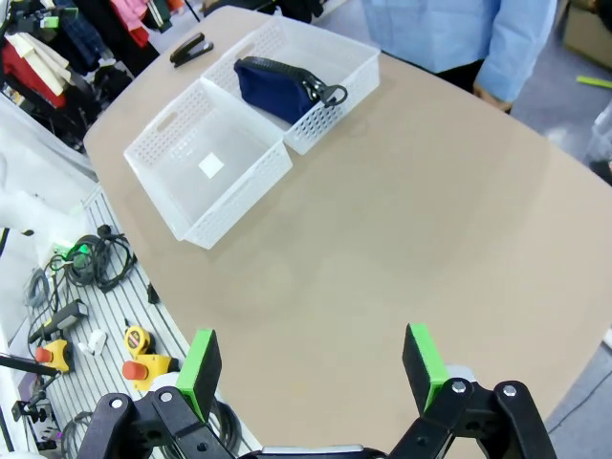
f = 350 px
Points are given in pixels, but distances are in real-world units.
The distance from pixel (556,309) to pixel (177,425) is 428 mm.
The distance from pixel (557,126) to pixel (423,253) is 1497 mm.
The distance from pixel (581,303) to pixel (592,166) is 785 mm.
